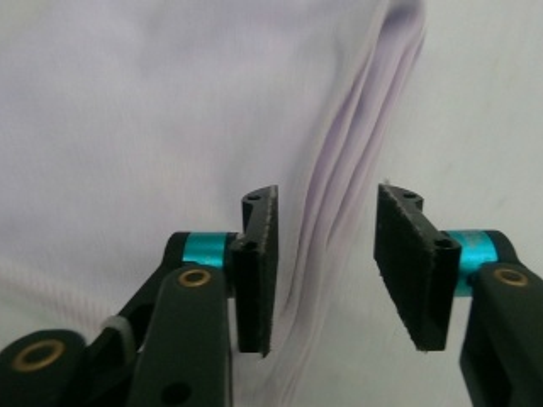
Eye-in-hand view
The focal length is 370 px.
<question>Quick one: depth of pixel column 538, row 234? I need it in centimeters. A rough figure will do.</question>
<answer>15 cm</answer>
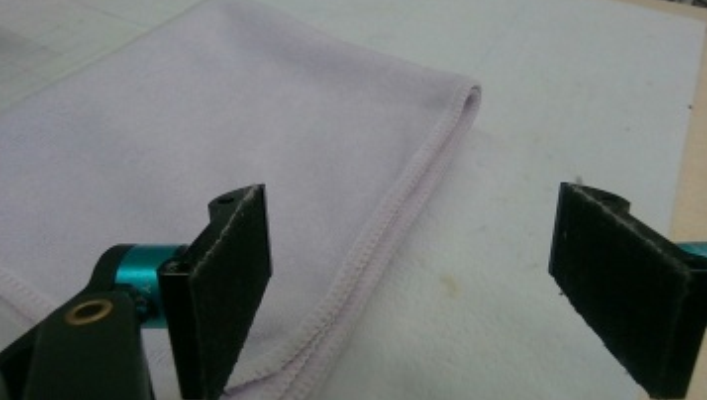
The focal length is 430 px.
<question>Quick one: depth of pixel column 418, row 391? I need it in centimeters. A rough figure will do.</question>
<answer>15 cm</answer>
